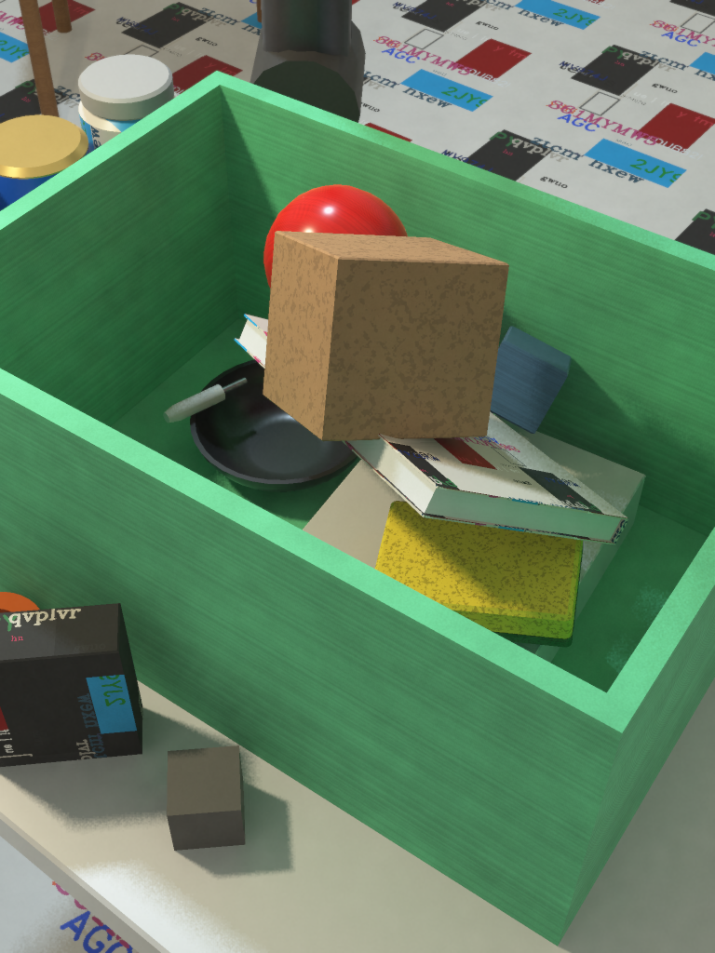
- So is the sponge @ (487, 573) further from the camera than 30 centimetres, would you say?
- Yes.
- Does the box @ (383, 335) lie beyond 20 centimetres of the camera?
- Yes.
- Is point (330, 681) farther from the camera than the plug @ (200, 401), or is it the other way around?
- The plug @ (200, 401).
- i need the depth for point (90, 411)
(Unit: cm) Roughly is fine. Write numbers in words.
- Seventy-two centimetres.
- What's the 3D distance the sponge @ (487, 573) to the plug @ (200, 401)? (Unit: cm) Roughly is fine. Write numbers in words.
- Twenty-two centimetres.
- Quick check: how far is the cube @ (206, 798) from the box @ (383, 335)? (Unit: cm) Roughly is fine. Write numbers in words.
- Twenty-one centimetres.
